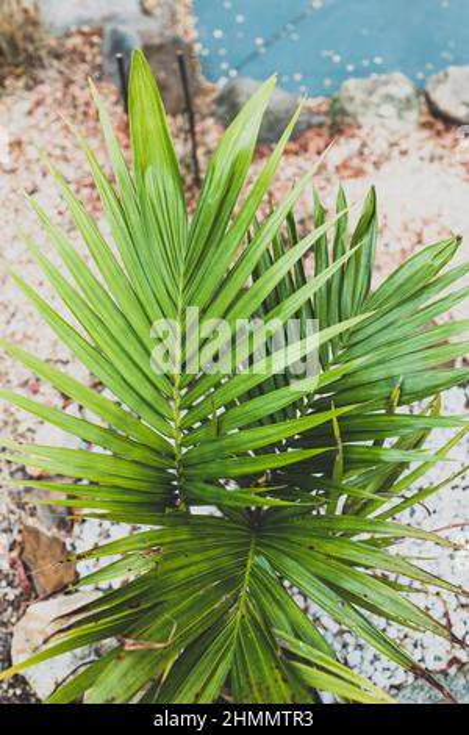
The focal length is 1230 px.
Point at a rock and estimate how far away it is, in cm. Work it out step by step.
Pixel: (272, 113)
Edge pixels: (218, 96), (322, 124)
Size in pixels = √((322 - 218)² + (124 - 96)²) = 108 px
Actual size ≈ 32.0 cm
Depth = focal length · actual size / size in pixels = 1230 · 32.0 / 108 = 364.4 cm
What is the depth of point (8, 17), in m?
3.636
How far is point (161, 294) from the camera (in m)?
2.105
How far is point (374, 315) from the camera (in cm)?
221.9
